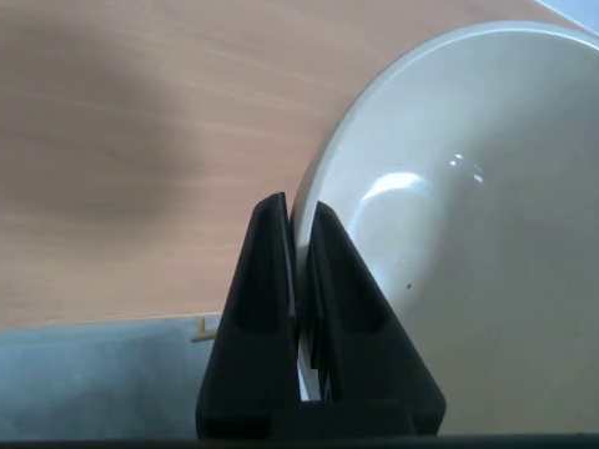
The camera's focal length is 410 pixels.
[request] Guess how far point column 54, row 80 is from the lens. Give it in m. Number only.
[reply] 0.281
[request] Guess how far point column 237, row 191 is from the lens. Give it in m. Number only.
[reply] 0.347
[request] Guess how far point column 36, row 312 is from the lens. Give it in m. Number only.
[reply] 0.243
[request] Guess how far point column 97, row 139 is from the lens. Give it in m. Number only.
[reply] 0.290
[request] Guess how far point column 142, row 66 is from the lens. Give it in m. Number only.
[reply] 0.322
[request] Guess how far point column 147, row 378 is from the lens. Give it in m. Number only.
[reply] 0.948
